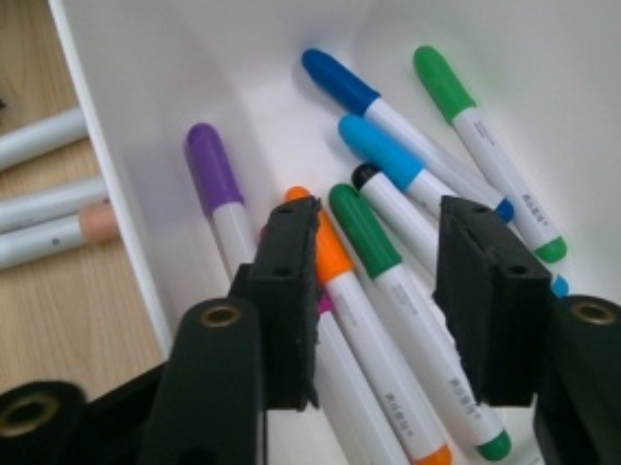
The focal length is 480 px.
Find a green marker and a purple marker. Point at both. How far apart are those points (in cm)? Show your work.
Green marker: pixel (543, 237), depth: about 23.1 cm
Purple marker: pixel (218, 191), depth: about 21.6 cm
Difference across the image: about 15.5 cm
Depth difference = 23.1 - 21.6 = 1.5 cm
Straight-line distance = sqrt(difference across the image^2 + depth difference^2) = sqrt(15.5^2 + 1.5^2) = 15.6 cm
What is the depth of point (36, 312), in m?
0.209
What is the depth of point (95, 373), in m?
0.202
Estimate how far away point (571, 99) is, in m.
0.212
